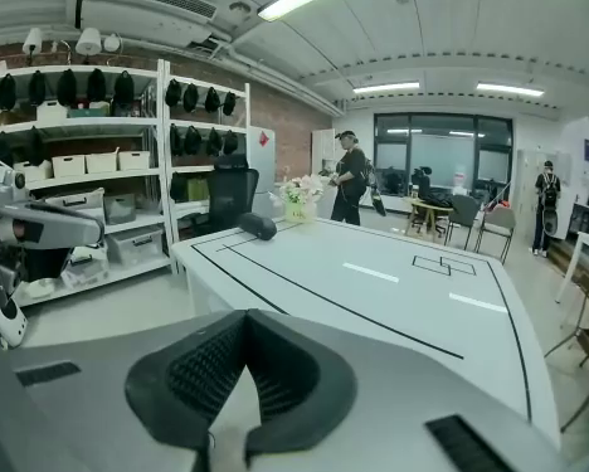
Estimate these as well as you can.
the point at (209, 253) z distance from camera: 1.5ft
the point at (268, 207) distance from lens: 8.5ft
distance from camera to the point at (293, 200): 2.4ft
3D distance between the point at (316, 63) and the point at (152, 162): 10.5ft
